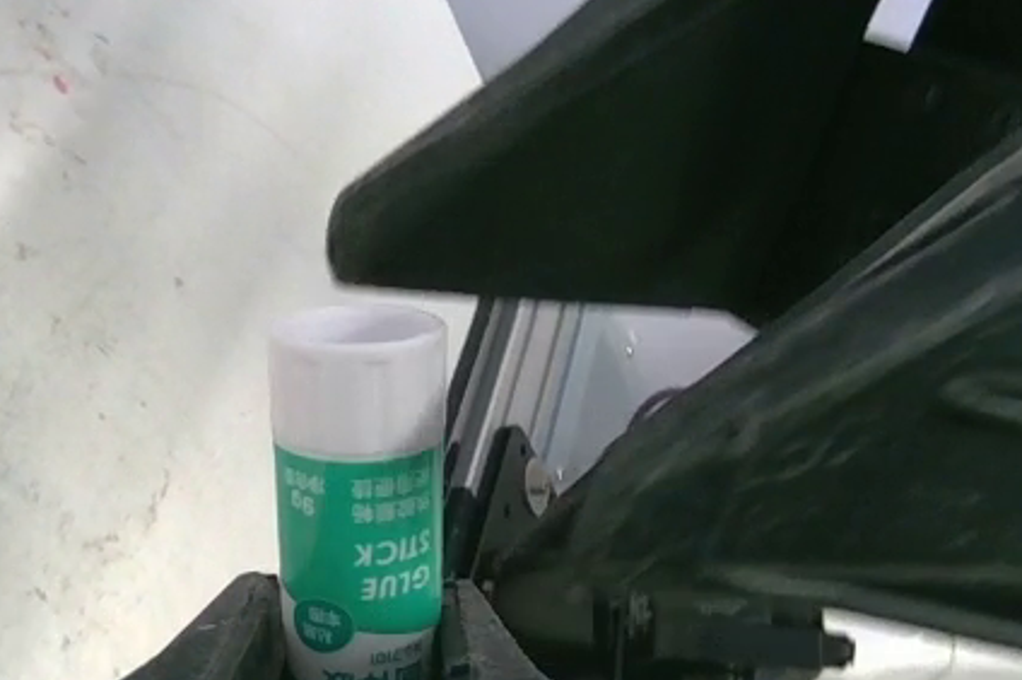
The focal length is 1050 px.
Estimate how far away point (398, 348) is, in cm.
10.7
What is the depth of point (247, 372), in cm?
35.5
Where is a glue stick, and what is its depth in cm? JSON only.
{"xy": [355, 355], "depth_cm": 10.6}
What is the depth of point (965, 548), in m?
0.106
